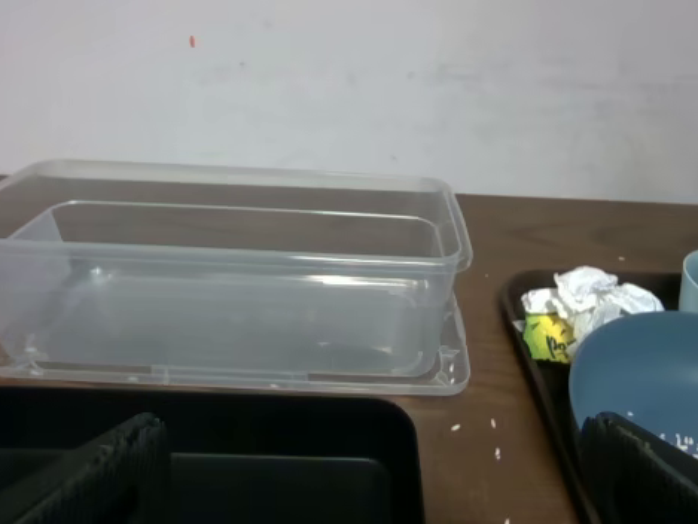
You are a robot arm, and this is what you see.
How far is the fingertip position from the dark-blue bowl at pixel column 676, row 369?
Answer: 30.9 cm.
Would the brown tray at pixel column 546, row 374 remain out ahead of the end effector after it moves 40 cm forward?
Answer: No.
For the next grasp on the brown tray, shift left or shift right?
Answer: Right.
